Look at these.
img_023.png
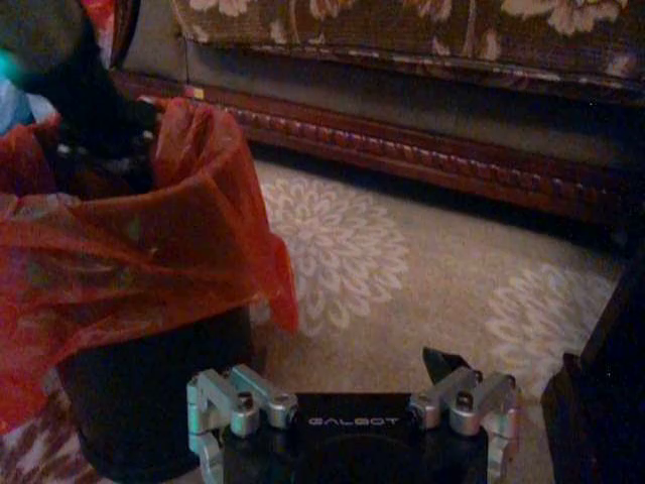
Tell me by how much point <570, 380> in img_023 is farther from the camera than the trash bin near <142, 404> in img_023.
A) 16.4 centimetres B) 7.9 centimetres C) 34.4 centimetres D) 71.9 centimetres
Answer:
B) 7.9 centimetres
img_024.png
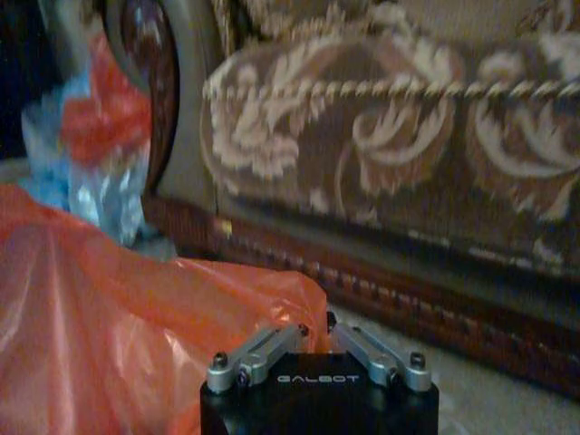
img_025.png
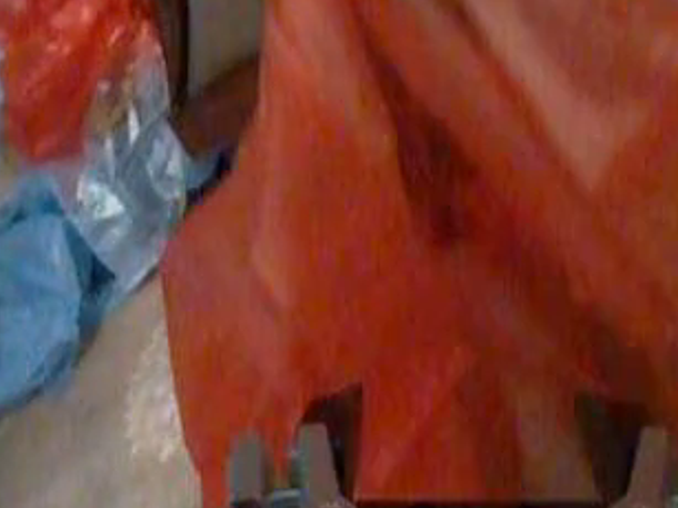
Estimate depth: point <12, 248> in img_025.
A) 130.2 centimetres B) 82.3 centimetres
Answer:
A) 130.2 centimetres
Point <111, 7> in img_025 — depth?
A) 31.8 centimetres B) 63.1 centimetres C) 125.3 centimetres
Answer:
C) 125.3 centimetres
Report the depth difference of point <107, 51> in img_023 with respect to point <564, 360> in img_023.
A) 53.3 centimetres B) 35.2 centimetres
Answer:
A) 53.3 centimetres
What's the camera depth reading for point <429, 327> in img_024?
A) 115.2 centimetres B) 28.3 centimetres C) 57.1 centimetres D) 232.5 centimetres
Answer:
C) 57.1 centimetres
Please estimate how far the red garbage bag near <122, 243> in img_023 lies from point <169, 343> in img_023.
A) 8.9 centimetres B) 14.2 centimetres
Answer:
A) 8.9 centimetres
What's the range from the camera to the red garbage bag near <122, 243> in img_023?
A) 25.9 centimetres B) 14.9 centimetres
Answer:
A) 25.9 centimetres
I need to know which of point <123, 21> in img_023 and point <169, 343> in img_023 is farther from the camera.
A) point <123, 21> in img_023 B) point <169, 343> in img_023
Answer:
A) point <123, 21> in img_023
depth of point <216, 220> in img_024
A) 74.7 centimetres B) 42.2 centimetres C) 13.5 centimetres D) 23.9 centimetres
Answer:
A) 74.7 centimetres
